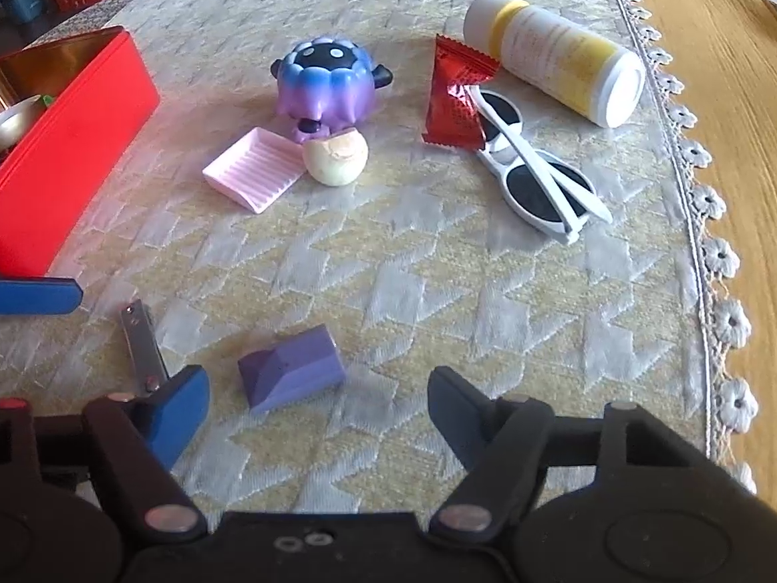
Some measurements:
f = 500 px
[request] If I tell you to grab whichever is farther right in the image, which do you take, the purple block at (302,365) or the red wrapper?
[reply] The red wrapper
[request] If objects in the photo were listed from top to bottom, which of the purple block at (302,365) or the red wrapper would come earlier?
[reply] The red wrapper
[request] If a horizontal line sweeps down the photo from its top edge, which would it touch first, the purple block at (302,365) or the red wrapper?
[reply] The red wrapper
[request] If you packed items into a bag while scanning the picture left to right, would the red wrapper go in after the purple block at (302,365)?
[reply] Yes
